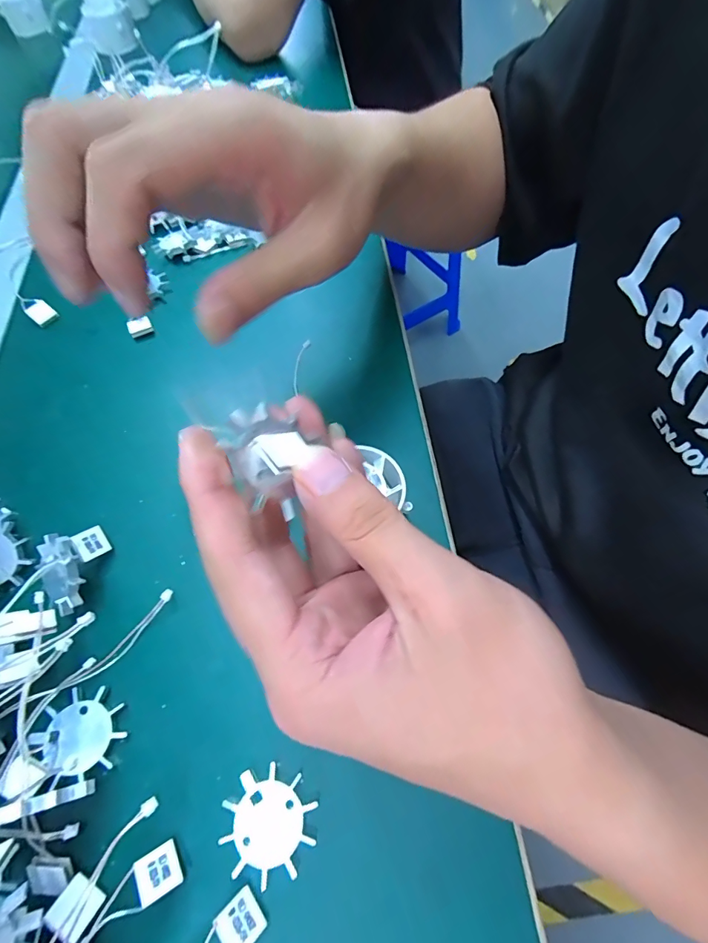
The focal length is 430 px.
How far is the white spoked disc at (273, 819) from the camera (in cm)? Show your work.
Edges: (263, 779), (263, 892)
True size: about 4.8 cm
Apparent size = 892 - 779 = 113 px
Depth = focal length * true size / apparent size = 430 * 4.8 / 113 = 18.3 cm
